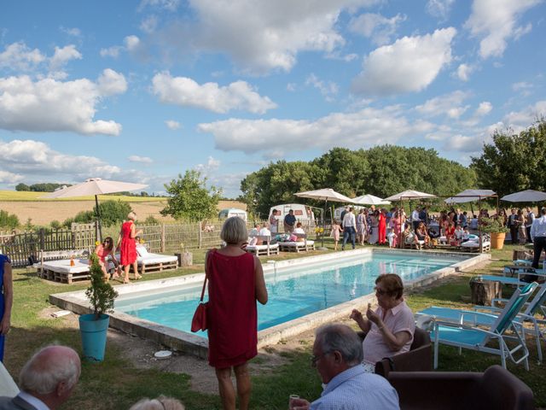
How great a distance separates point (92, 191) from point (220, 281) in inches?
316

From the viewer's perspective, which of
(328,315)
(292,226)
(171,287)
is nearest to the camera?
(328,315)

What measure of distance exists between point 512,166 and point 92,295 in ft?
80.2

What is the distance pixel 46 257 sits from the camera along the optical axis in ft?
40.9

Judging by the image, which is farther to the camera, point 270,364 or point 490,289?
point 490,289

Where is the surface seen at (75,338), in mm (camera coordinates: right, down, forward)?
(-2746, 1856, 5746)

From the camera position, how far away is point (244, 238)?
10.2ft

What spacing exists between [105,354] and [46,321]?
82.7 inches

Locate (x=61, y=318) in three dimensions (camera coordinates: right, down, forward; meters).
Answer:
(-3.49, 1.87, 6.84)

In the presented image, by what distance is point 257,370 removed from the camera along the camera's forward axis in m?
4.60

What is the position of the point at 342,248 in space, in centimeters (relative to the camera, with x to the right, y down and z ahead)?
(285, 176, 1692)

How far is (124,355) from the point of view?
5.14m

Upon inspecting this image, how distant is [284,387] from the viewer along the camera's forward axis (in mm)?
4082

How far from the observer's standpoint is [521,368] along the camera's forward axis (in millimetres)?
4527

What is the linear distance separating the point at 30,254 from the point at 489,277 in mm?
13323

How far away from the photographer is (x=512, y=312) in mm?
4270

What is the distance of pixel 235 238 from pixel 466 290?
284 inches

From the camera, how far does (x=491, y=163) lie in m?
24.8

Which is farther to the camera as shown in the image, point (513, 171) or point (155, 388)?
point (513, 171)

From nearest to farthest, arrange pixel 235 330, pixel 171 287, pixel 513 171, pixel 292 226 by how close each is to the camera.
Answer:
pixel 235 330, pixel 171 287, pixel 292 226, pixel 513 171

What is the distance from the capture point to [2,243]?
13.6 metres

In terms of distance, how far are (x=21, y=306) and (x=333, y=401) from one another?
757 centimetres

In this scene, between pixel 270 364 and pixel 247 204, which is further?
pixel 247 204
